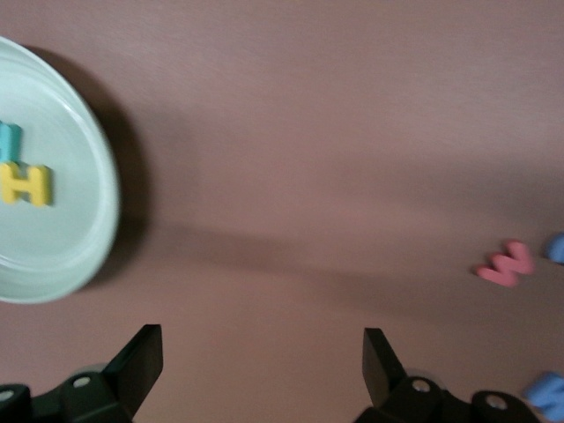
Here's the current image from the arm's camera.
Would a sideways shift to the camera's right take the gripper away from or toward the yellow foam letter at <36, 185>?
away from
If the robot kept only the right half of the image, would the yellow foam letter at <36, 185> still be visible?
no
